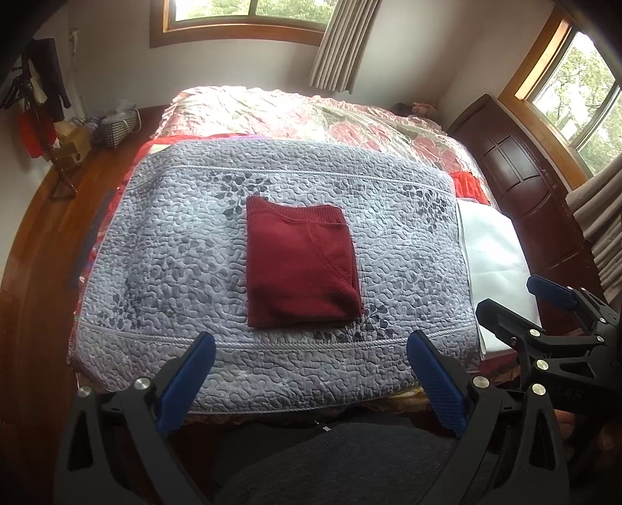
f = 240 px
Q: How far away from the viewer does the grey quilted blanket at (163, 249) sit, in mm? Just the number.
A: 499
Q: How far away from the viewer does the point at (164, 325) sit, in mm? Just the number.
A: 429
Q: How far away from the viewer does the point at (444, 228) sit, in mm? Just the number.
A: 722
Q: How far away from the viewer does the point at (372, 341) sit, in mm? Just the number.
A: 540
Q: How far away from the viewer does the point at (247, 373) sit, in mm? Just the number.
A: 467
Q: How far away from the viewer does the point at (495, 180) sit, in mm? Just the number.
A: 1141
